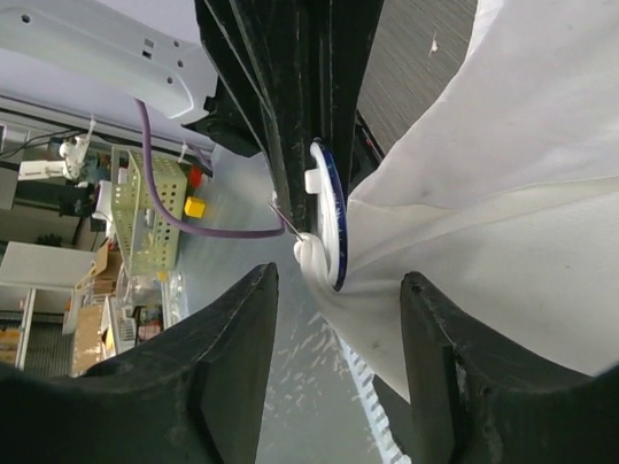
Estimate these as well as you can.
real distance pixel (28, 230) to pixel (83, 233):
39 cm.
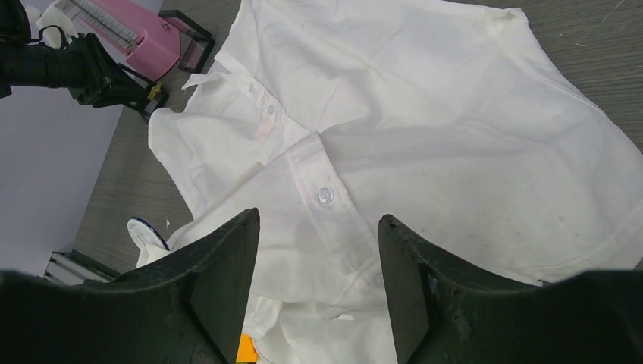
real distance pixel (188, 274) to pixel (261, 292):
15 cm.
